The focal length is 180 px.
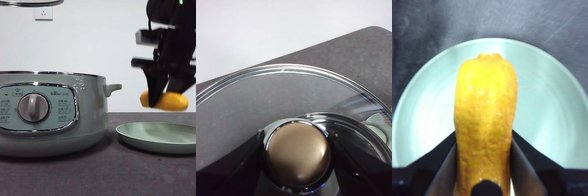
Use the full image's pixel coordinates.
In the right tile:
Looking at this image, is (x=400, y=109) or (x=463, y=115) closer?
(x=463, y=115)

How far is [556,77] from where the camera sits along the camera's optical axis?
196 millimetres

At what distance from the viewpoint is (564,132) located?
20.4 centimetres

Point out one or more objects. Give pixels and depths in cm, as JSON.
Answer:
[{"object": "corn", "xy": [485, 118], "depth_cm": 9.1}, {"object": "plate", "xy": [558, 110], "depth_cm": 20.4}]

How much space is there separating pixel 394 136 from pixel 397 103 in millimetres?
45

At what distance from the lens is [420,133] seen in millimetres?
201

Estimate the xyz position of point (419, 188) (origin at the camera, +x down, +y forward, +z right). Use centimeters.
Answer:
(3.0, 6.0, -2.3)

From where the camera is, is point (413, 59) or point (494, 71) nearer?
point (494, 71)

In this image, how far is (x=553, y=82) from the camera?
0.658ft

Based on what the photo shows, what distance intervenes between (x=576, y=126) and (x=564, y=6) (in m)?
0.142

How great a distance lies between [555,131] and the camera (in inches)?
8.08

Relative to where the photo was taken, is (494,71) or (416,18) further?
(416,18)

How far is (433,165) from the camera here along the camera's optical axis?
0.080 m

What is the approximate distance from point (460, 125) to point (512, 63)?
12.7 centimetres

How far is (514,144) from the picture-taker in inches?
4.16

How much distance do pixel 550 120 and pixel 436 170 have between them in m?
0.157

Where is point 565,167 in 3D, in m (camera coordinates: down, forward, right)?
(0.073, 0.199, 0.080)

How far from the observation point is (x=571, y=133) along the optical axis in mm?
201
